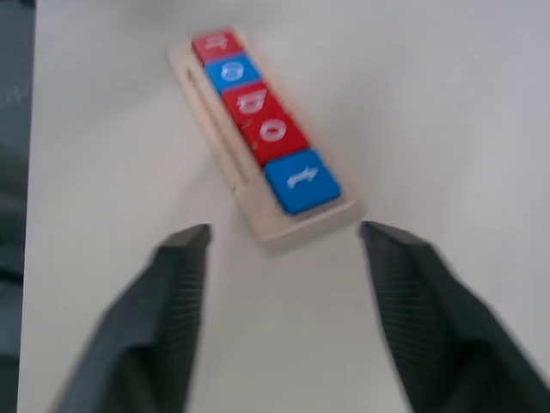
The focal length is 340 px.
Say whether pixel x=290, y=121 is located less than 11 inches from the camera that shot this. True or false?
True
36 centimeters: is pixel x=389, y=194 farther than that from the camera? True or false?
False
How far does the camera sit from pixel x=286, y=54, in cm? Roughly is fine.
23 centimeters
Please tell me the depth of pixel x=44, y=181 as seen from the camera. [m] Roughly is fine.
0.19 meters
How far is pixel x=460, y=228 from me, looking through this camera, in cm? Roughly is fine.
17 centimeters
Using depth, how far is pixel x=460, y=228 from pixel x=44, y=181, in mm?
224 millimeters
